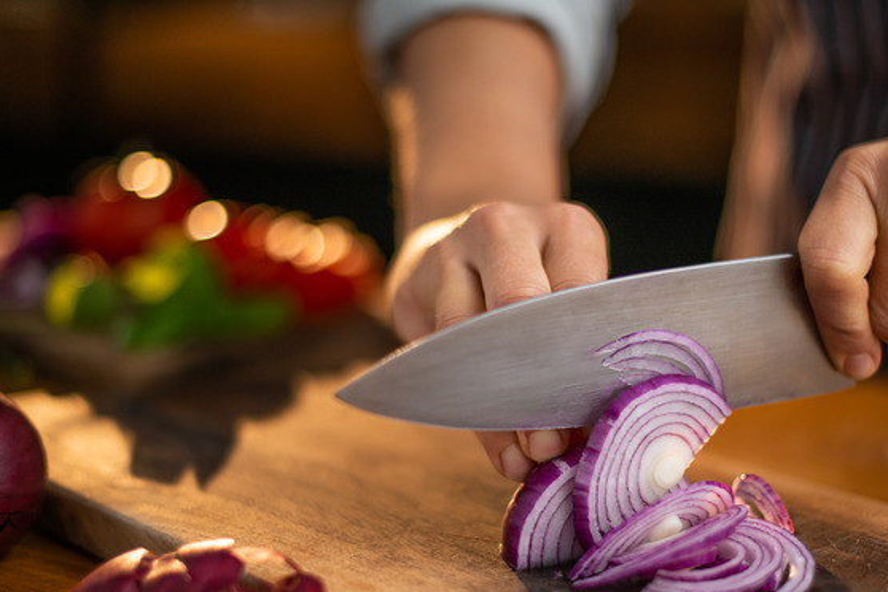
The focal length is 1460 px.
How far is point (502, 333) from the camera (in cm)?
52.5
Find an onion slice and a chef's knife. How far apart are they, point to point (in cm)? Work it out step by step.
Onion slice: at (642, 449), depth ~ 52.0 cm
Chef's knife: at (581, 322), depth ~ 53.4 cm
Gap in the image plane ~ 5.0 cm
Depth gap = 53.4 - 52.0 = 1.4 cm
Total distance = sqrt(gap in the image plane**2 + depth gap**2) = sqrt(5.0**2 + 1.4**2) = 5.2 cm
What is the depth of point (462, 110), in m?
0.711
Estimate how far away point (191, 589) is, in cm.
46.0
